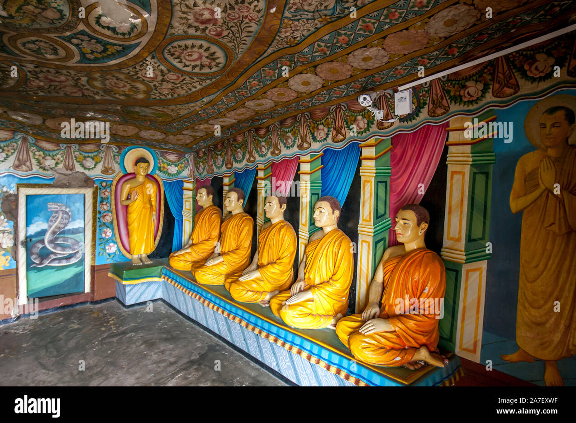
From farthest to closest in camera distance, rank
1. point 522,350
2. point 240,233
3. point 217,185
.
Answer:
point 217,185, point 240,233, point 522,350

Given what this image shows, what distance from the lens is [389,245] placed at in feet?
9.86

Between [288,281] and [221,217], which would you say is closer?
[288,281]

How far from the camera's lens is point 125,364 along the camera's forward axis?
3.35m

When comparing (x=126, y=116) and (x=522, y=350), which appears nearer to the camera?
(x=522, y=350)

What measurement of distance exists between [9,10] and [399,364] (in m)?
3.69

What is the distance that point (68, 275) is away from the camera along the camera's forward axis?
5.03 metres

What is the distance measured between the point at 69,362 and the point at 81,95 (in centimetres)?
311

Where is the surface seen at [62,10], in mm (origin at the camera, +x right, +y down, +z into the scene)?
(-1424, -1268, 1795)

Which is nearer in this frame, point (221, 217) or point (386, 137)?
point (386, 137)

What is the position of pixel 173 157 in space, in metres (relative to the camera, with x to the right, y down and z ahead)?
(-2.41, -1.13, 5.98)

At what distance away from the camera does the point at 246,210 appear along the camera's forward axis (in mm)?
4866

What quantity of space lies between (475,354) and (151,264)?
17.1 feet

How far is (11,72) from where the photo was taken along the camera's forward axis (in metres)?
2.66

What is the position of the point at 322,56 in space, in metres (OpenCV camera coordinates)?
(0.27, -1.24, 2.28)

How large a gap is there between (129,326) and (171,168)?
312 cm

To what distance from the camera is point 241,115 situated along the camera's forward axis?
152 inches

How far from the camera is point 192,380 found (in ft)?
10.2

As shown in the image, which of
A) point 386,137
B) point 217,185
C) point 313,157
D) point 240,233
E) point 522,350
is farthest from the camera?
point 217,185

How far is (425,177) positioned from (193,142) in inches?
164

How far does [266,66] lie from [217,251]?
11.0ft

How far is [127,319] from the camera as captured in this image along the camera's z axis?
4.56 m
